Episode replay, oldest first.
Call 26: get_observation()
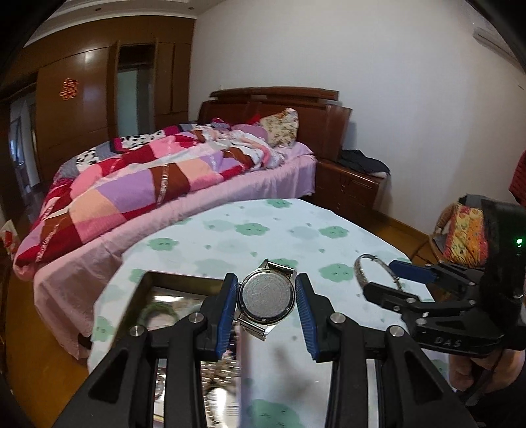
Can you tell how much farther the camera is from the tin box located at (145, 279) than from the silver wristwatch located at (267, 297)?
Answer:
5.4 inches
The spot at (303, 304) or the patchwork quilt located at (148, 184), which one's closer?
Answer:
the spot at (303, 304)
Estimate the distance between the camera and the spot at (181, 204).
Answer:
32.9 inches
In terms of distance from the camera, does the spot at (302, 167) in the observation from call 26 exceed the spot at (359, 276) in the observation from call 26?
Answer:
yes
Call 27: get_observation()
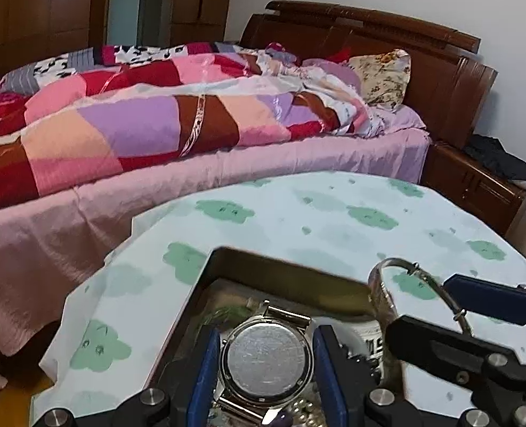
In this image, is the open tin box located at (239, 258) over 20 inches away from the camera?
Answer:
no
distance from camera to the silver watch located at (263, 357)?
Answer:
4.3 inches
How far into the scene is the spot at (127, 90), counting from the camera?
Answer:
35.0 inches
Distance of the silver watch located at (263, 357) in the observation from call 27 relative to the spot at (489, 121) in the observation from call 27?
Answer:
74.6 inches
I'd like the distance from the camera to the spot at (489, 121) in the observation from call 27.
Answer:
56.3 inches
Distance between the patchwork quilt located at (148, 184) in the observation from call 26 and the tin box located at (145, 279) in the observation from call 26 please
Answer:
25.2 inches
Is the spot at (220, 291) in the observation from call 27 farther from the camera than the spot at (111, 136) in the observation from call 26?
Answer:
no
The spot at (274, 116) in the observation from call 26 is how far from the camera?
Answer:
63.5 inches
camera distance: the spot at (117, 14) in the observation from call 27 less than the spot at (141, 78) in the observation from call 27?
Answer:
no
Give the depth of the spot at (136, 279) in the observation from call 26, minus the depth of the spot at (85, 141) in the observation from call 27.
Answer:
-14.8 inches
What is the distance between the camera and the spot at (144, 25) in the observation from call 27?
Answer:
122.6 inches
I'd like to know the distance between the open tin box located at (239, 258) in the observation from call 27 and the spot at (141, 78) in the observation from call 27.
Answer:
36.5 inches
